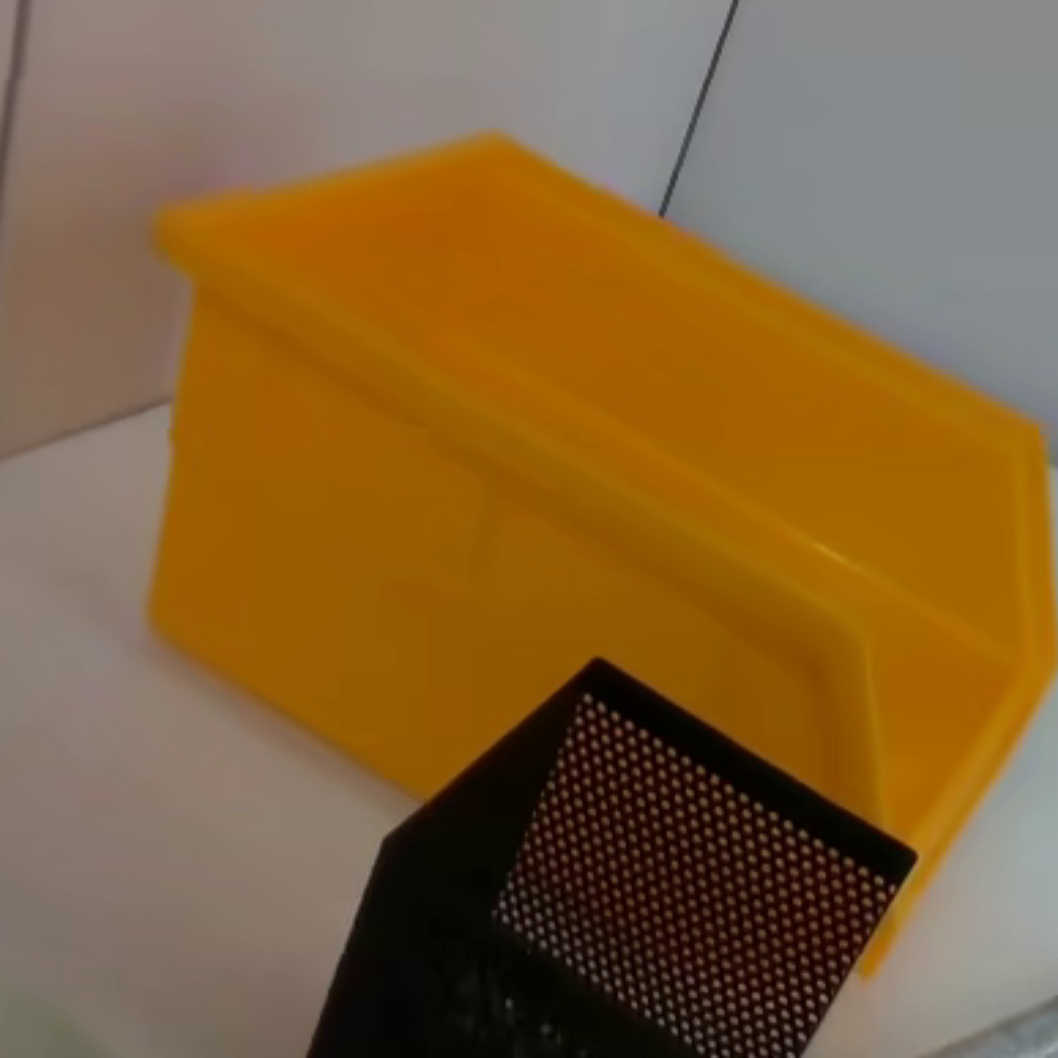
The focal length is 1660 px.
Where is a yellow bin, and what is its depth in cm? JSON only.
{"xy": [507, 438], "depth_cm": 35.0}
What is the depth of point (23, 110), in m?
0.418
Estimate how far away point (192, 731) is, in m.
0.415
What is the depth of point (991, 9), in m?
0.713
